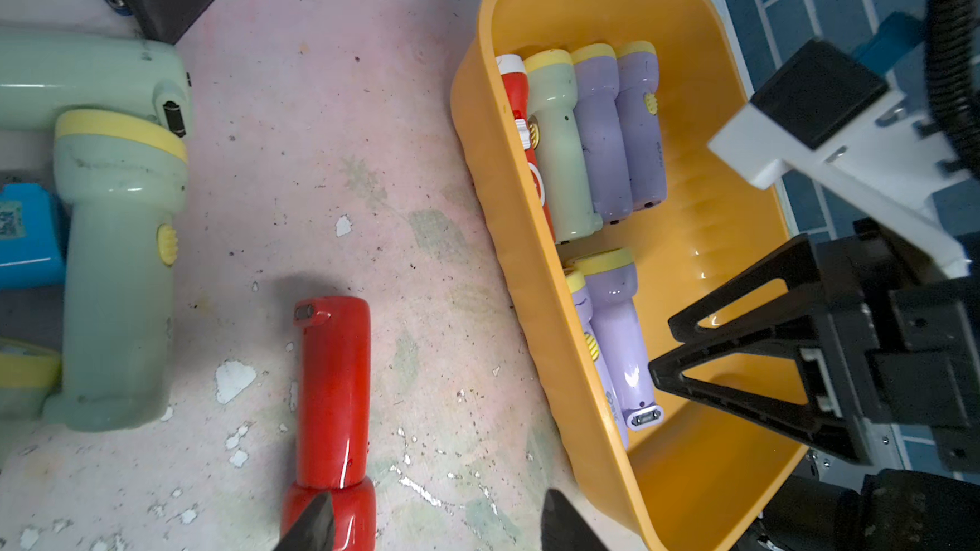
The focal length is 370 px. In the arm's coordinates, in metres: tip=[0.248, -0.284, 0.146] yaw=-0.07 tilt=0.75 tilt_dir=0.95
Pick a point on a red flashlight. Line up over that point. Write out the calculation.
Red flashlight: pixel (333, 388)
Spot straight below the gripper: (349, 423)
Offset right in the image ≈ -0.008 m
Offset up in the image ≈ 0.016 m
Image right, in the arm's axes = (cos(yaw), sin(yaw)) = (cos(-0.07), sin(-0.07)) = (0.998, -0.070)
Image up, in the arm's axes = (-sin(yaw), cos(yaw)) = (0.070, 0.998)
Move = offset right × image right + offset up × image up = -0.008 × (0.998, -0.070) + 0.016 × (0.070, 0.998) = (-0.007, 0.017) m
New position = tip + move = (0.248, -0.284) + (-0.007, 0.017) = (0.241, -0.267) m
Distance to move = √((-0.007)² + 0.017²) = 0.018 m
Lined up to begin with (within 0.02 m)? 0.018 < 0.02, so yes
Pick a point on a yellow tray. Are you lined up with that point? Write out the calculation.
Yellow tray: pixel (724, 203)
Spot straight below the gripper: (349, 423)
Offset right in the image ≈ 0.324 m
Offset up in the image ≈ 0.149 m
Image right, in the arm's axes = (cos(yaw), sin(yaw)) = (cos(-0.07), sin(-0.07)) = (0.998, -0.070)
Image up, in the arm's axes = (-sin(yaw), cos(yaw)) = (0.070, 0.998)
Move = offset right × image right + offset up × image up = 0.324 × (0.998, -0.070) + 0.149 × (0.070, 0.998) = (0.334, 0.126) m
New position = tip + move = (0.248, -0.284) + (0.334, 0.126) = (0.582, -0.158) m
Distance to move = √(0.334² + 0.126²) = 0.357 m
Lined up (within 0.02 m)? 0.357 ≥ 0.02, so no
